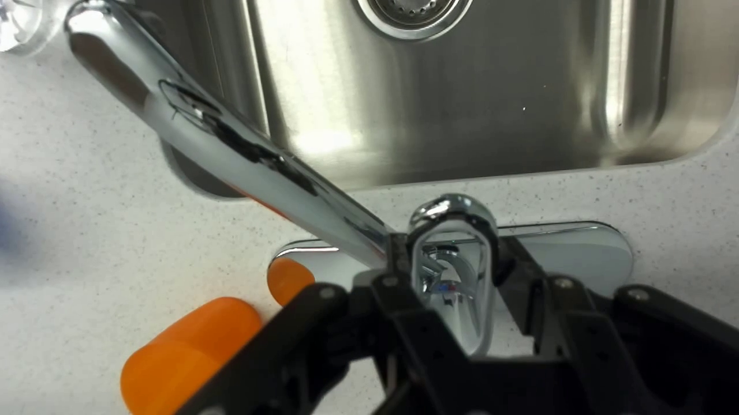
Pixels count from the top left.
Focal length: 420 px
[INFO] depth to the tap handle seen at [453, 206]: 6.5in
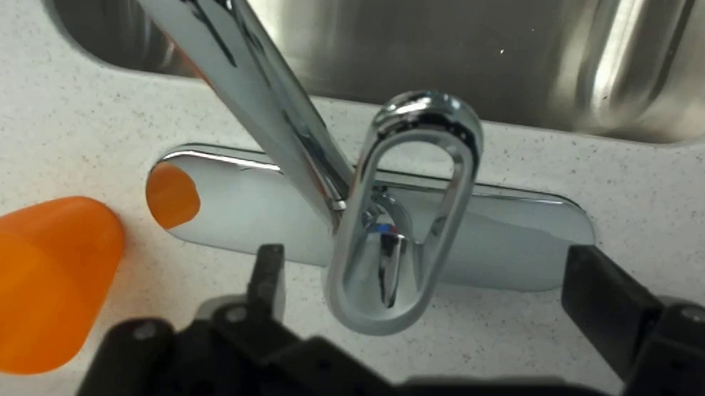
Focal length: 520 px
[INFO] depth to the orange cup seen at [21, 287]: 10.8in
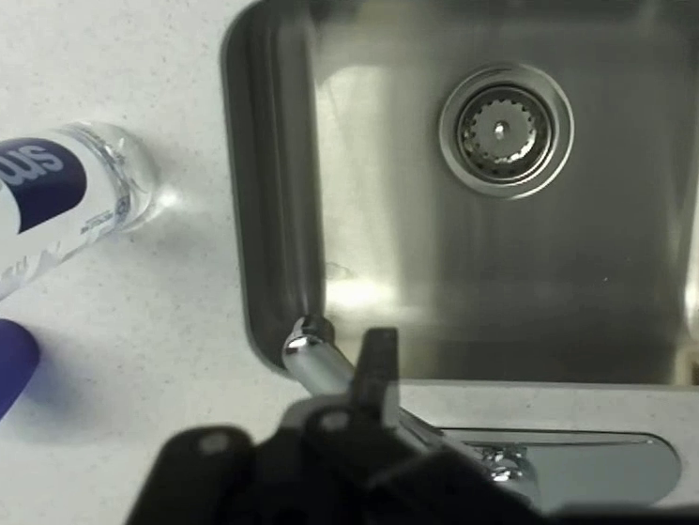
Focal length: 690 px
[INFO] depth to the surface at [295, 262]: 24.0in
